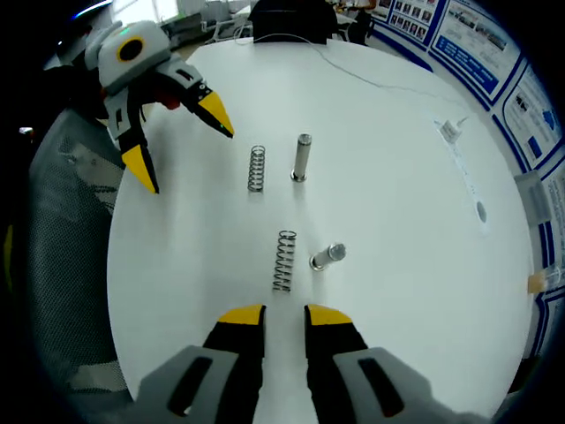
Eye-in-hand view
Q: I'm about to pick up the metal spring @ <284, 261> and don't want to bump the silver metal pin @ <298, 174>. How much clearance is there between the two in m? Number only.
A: 0.054
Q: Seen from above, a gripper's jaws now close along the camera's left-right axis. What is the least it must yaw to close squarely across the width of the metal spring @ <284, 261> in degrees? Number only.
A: 4
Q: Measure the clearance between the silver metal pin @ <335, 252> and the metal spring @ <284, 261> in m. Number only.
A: 0.014
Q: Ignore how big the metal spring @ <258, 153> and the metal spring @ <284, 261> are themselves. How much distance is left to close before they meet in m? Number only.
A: 0.046
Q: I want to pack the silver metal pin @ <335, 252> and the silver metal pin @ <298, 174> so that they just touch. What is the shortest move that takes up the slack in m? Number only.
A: 0.078
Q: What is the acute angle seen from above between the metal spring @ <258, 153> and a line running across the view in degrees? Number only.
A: 90
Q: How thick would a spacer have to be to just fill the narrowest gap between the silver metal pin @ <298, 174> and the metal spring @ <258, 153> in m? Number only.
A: 0.027
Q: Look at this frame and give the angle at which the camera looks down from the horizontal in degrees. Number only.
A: 68
